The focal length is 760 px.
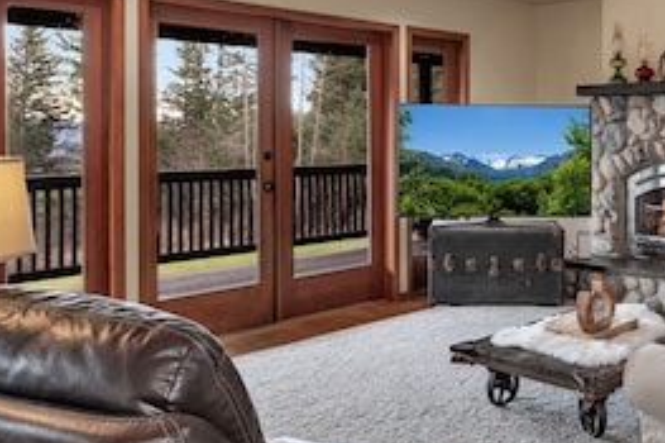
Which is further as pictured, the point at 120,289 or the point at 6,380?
the point at 120,289

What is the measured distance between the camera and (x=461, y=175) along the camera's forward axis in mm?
5315

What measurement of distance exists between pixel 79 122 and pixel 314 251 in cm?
177

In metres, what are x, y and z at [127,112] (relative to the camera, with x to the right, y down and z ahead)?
(-1.06, -0.60, 4.44)

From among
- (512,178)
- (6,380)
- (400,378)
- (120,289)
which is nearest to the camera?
(6,380)

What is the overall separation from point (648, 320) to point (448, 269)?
7.20 feet

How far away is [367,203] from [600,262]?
174cm

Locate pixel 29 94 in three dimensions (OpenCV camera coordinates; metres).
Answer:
(-1.49, -0.66, 4.27)

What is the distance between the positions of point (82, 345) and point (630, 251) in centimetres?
515

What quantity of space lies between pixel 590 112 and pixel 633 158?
18.5 inches

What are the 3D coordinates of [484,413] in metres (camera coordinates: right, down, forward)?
(0.66, 0.82, 3.27)

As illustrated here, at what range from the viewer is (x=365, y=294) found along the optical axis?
5.71 m

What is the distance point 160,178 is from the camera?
4701 mm

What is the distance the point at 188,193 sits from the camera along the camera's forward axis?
484cm

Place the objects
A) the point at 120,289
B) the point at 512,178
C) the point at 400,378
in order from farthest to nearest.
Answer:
the point at 512,178 > the point at 120,289 > the point at 400,378

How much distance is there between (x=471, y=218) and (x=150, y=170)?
2166 mm

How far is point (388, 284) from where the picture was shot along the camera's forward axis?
577 cm

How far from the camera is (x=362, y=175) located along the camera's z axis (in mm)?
5644

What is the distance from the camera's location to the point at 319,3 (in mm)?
5084

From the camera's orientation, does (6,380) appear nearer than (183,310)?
Yes

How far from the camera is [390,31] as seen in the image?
5.49 m

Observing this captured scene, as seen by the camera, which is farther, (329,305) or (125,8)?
(329,305)

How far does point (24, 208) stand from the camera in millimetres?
2587
